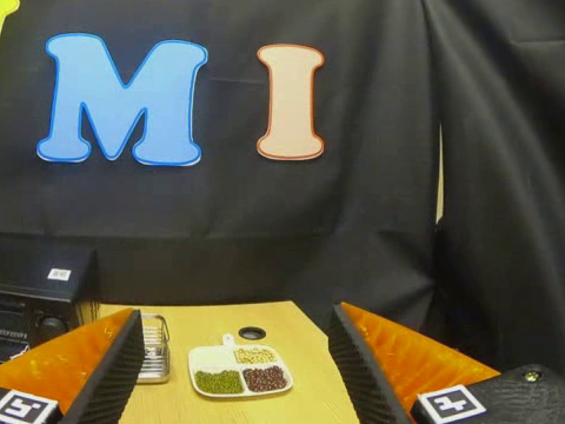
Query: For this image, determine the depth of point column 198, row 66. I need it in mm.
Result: 690 millimetres
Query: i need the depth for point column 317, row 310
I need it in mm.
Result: 877 millimetres
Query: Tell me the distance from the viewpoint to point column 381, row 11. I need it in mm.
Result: 818 millimetres
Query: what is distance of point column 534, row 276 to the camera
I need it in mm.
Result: 665 millimetres
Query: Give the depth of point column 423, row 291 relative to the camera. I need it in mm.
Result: 912 millimetres
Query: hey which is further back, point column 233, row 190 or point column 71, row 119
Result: point column 233, row 190
